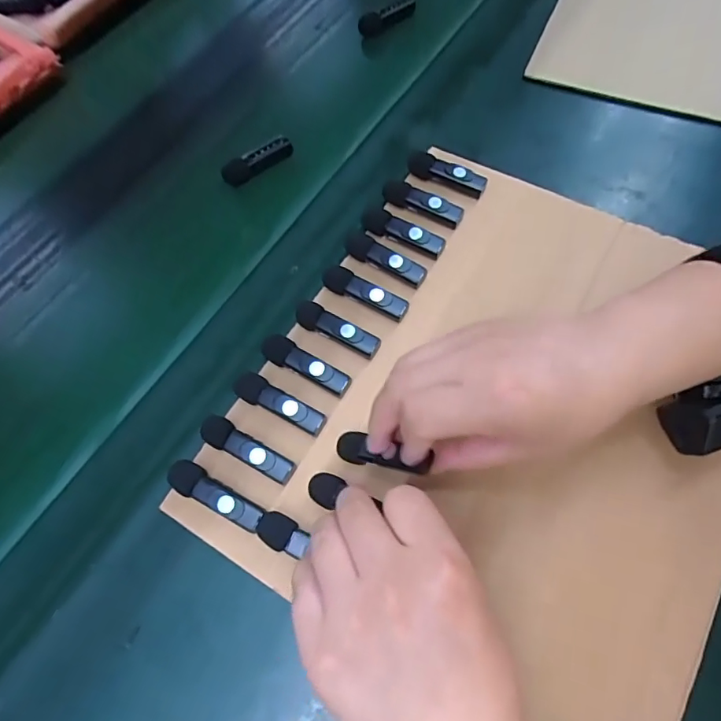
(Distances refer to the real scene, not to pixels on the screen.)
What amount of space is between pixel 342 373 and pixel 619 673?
0.225 meters

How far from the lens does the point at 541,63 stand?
516 millimetres

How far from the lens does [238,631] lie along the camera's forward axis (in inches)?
11.02

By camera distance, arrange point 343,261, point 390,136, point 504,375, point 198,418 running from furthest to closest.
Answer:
point 390,136 → point 343,261 → point 198,418 → point 504,375

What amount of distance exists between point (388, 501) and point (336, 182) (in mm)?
294

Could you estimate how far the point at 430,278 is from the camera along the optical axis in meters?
0.369

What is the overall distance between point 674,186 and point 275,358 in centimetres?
33.9

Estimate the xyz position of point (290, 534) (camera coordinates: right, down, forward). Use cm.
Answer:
(-4.1, 10.1, 28.7)

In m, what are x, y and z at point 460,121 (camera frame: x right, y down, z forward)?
(0.087, -0.208, 0.442)

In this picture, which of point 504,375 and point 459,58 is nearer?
point 504,375

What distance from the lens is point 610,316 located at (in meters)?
0.258

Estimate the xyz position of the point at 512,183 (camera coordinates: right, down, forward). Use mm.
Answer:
(122, -141, 405)

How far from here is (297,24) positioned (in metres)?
0.573

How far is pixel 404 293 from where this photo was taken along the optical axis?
363 mm

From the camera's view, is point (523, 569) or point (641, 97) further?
point (641, 97)

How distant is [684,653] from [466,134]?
0.396 meters

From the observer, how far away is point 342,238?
388mm

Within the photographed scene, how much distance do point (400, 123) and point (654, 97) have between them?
1.058 ft

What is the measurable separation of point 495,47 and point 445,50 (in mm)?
48

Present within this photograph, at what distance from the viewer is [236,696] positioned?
0.875 ft

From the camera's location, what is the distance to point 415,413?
23.4cm

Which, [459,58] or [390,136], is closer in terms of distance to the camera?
[390,136]

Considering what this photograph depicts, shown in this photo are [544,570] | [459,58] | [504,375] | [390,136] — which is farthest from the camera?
[459,58]
